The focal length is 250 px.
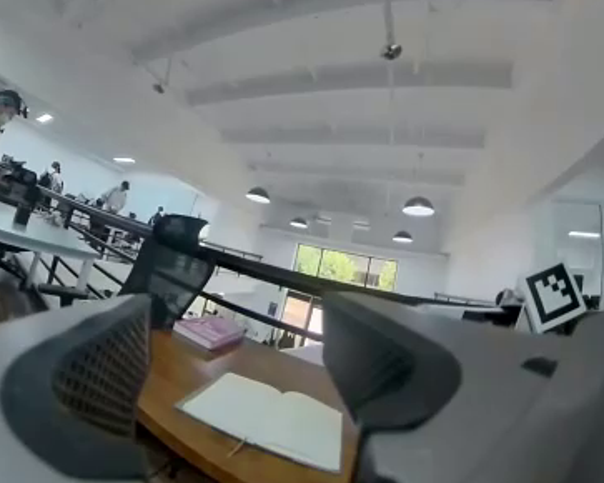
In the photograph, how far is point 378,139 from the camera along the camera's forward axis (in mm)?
4437

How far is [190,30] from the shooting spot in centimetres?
229.7

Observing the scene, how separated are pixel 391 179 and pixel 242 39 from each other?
410.8 cm

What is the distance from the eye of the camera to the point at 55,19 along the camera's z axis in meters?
1.404

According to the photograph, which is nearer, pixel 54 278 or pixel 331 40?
pixel 54 278

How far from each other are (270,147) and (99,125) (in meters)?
3.588

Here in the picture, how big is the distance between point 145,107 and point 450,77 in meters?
4.864

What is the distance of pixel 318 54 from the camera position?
9.170 ft

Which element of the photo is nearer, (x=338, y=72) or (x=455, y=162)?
(x=338, y=72)

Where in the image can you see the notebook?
[268,413]

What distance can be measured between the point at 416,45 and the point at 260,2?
77.19 inches

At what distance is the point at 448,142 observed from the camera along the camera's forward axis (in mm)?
4108

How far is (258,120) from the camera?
4.555 metres

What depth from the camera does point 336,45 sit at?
2.608 m

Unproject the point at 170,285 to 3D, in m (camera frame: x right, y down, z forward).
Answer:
(-0.548, 0.213, 1.000)

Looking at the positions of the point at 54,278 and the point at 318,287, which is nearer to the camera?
the point at 318,287

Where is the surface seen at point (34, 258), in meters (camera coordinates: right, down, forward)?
(-2.405, 0.343, 1.554)

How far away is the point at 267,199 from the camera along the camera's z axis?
16.834 ft
